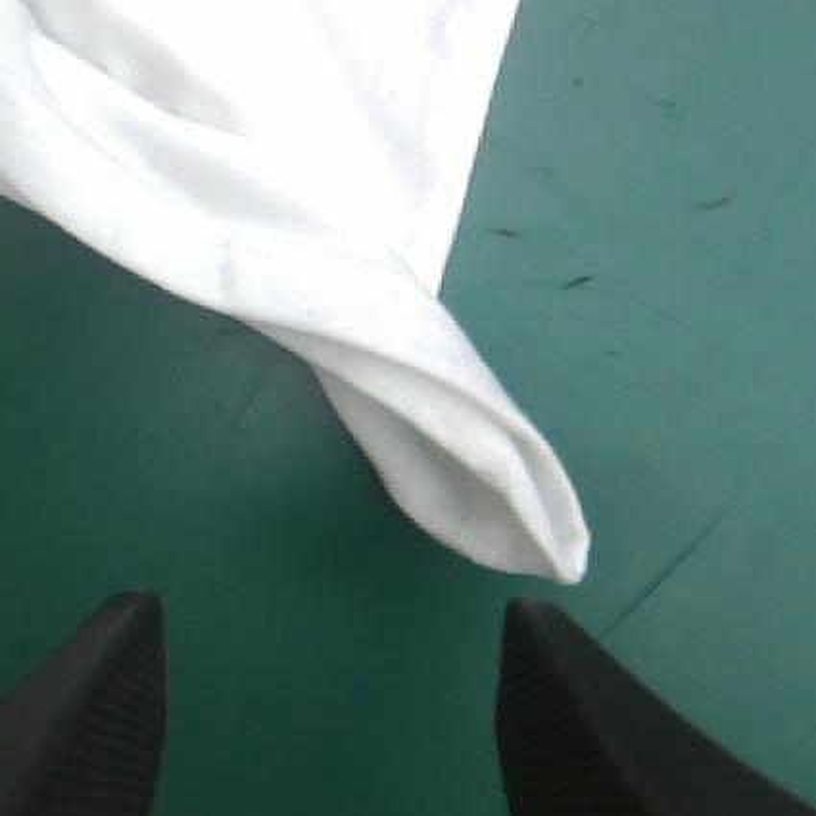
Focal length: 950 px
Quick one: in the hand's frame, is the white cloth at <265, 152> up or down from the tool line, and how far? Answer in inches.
Up: 2.1 inches

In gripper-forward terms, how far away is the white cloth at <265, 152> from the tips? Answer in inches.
Around 4.1 inches

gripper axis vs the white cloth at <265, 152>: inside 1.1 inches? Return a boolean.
False

